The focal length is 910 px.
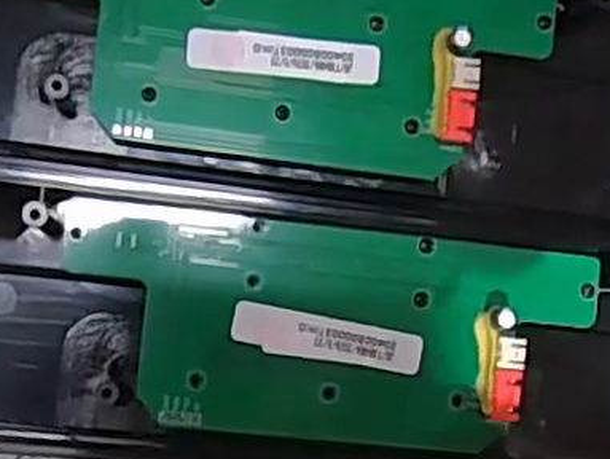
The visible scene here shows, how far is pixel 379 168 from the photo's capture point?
0.239 metres

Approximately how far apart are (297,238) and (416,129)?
0.042 m

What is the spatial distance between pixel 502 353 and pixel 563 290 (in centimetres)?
2.5

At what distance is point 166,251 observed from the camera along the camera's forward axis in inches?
8.82

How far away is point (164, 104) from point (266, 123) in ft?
0.086

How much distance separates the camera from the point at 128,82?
0.741 feet

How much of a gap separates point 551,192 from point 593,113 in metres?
0.024

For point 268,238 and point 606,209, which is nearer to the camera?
point 268,238

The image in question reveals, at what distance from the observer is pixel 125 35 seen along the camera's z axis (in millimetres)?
227

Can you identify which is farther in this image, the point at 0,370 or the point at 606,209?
the point at 606,209

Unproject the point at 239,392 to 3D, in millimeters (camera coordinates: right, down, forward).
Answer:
(-16, 41, 226)

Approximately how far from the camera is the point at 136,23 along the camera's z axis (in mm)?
228

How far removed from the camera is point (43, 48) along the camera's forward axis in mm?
231

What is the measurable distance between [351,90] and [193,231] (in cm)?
5.5

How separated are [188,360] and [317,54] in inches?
3.33

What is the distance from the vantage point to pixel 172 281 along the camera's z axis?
22.4 cm

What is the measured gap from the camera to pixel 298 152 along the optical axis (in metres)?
0.236

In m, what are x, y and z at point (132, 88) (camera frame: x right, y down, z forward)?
(-0.043, -0.035, 0.226)

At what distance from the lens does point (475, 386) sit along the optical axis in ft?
0.775

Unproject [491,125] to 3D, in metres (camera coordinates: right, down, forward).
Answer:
(0.050, -0.028, 0.250)
